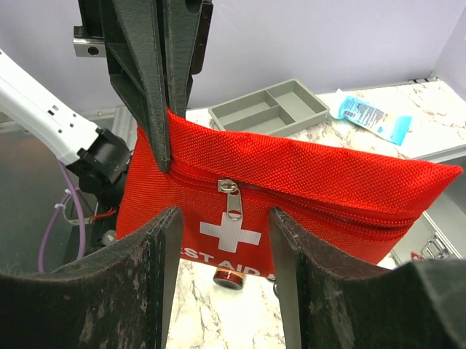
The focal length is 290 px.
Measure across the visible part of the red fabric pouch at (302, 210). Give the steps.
Actual size ≈ 15.6 cm
Endpoints: (128, 178), (407, 230)
Size in the image = sqrt((407 - 128)^2 + (230 - 178)^2) = 284 px
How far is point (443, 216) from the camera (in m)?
0.48
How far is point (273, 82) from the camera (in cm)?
72.1
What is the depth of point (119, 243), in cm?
9.4
